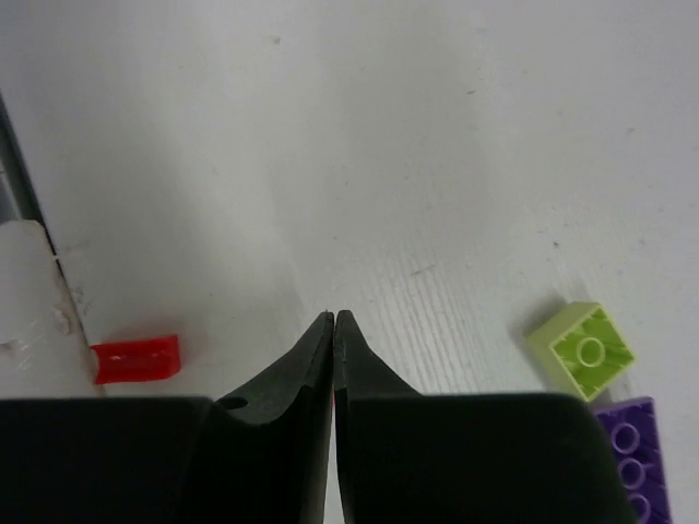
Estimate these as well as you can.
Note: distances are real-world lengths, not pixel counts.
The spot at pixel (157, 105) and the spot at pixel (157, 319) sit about 0.092 m from each other.
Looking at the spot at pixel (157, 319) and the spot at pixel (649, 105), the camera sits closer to the spot at pixel (157, 319).
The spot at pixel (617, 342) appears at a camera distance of 0.190 m.
